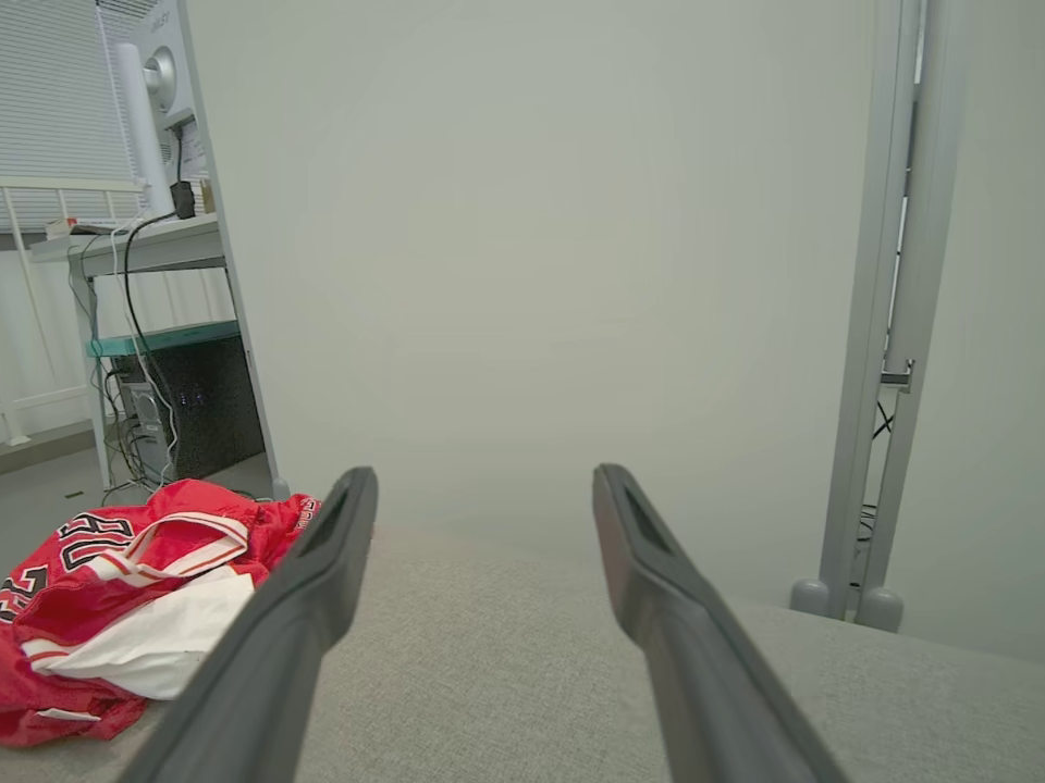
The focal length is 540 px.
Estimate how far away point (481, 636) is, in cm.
36.1
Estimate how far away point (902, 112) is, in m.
0.459
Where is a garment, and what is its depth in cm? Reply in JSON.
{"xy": [98, 609], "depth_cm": 31.3}
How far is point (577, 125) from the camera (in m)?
0.603
